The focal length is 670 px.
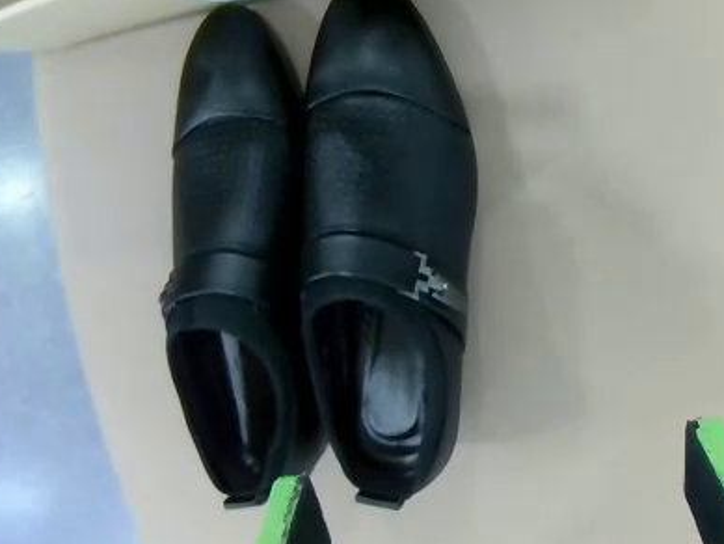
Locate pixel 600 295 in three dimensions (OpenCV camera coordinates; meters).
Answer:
(0.138, 0.014, 0.373)

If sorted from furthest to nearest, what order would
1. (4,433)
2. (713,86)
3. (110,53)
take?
(4,433)
(110,53)
(713,86)

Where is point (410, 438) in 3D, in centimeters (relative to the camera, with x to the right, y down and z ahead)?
(2.4, 8.8, 34.6)

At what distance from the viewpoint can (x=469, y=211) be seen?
1.172 feet

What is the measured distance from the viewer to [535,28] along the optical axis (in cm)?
34.7

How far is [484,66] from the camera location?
14.13 inches

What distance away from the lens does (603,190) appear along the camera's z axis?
358 mm

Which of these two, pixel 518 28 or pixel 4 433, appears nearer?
pixel 518 28

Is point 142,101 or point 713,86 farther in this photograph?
point 142,101

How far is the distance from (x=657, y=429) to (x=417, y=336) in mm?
182

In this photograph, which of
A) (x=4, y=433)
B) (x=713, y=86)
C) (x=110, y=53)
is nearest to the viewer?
(x=713, y=86)

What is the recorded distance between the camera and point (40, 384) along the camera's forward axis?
62.74 inches

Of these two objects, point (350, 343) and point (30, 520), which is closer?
point (350, 343)

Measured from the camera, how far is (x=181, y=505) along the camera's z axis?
482 mm

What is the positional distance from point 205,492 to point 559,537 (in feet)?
0.838

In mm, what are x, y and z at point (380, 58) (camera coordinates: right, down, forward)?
(8, -111, 338)

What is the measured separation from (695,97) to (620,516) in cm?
27.2

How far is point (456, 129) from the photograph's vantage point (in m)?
0.351

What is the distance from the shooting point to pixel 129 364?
1.516ft

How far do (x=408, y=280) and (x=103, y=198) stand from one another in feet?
0.783

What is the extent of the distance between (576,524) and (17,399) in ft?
5.340

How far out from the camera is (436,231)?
0.337 metres

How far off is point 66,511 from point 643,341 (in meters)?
1.758
